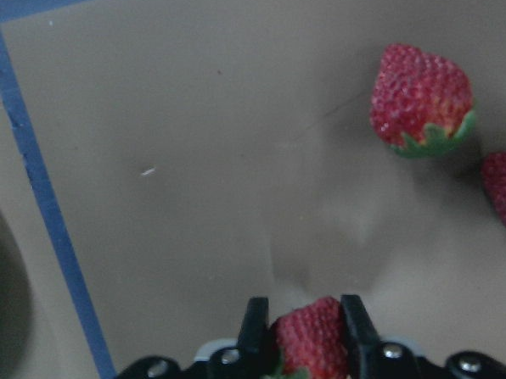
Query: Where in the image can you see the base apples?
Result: This photo doesn't show any base apples.
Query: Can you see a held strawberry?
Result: Yes
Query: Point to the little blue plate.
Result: I don't see a little blue plate.
